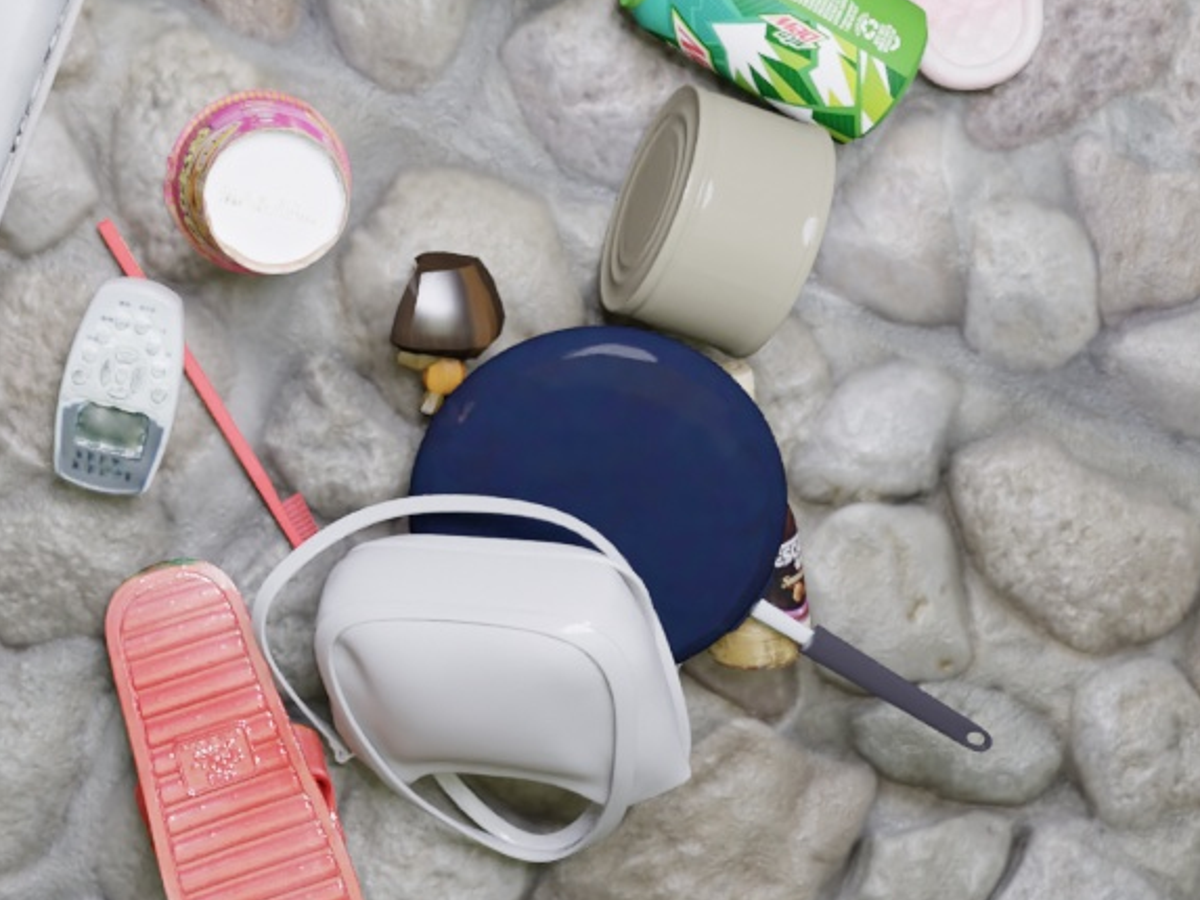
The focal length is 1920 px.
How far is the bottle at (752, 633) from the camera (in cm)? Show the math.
Opposite edges: (746, 361), (744, 671)
Actual size ≈ 17.0 cm
Size in pixels = √((746 − 744)² + (671 − 361)²) = 310 px
Distance from the camera = focal length × actual size ÷ size in pixels = 1920 × 17.0 ÷ 310 = 105.3 cm
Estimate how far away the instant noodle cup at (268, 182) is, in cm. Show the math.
Opposite edges: (164, 181), (350, 181)
Actual size ≈ 9.3 cm
Size in pixels = 350 − 164 = 186 px
Distance from the camera = focal length × actual size ÷ size in pixels = 1920 × 9.3 ÷ 186 = 96.0 cm
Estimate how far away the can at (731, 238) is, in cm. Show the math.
Opposite edges: (759, 107), (679, 336)
Actual size ≈ 12.5 cm
Size in pixels = √((759 − 679)² + (336 − 107)²) = 243 px
Distance from the camera = focal length × actual size ÷ size in pixels = 1920 × 12.5 ÷ 243 = 98.8 cm
